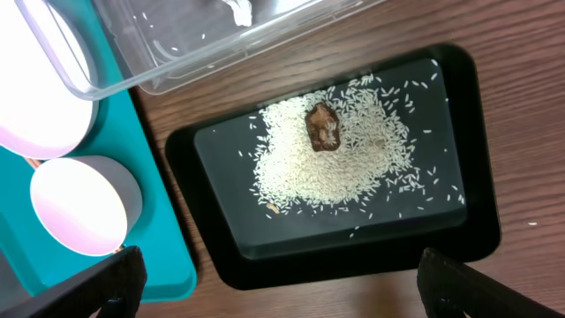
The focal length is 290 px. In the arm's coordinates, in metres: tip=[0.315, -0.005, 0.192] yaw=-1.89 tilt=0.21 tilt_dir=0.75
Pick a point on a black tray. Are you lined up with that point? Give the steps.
Black tray: pixel (295, 248)
Going straight down, the gripper lands at: (316, 136)
Error right in the picture ~ -0.020 m
Error up in the picture ~ -0.138 m
Picture right, in the arm's axes = (cos(yaw), sin(yaw)) = (cos(-1.89), sin(-1.89)) = (-0.314, -0.949)
Picture up, in the arm's axes = (-sin(yaw), cos(yaw)) = (0.949, -0.314)
Move = error right * picture right + error up * picture up = -0.020 * (-0.314, -0.949) + (-0.138) * (0.949, -0.314) = (-0.125, 0.062) m
Goal = tip + move = (0.315, -0.005) + (-0.125, 0.062) = (0.190, 0.057) m
Distance to move = sqrt((-0.125)**2 + 0.062**2) = 0.140 m
Lined up (within 0.02 m)? 0.140 >= 0.02, so no
